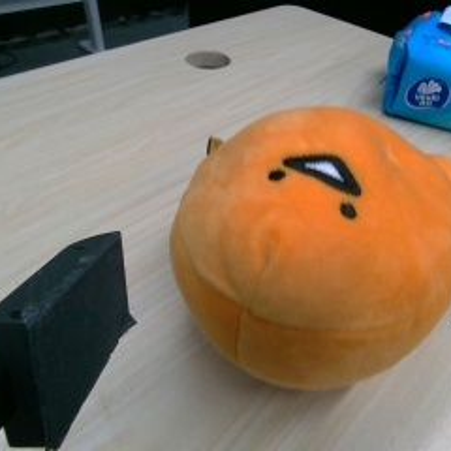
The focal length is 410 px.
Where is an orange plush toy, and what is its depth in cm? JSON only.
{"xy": [316, 241], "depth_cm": 12.6}
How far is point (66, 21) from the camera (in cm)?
209.5
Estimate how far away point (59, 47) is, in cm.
198.1
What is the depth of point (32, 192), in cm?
27.3
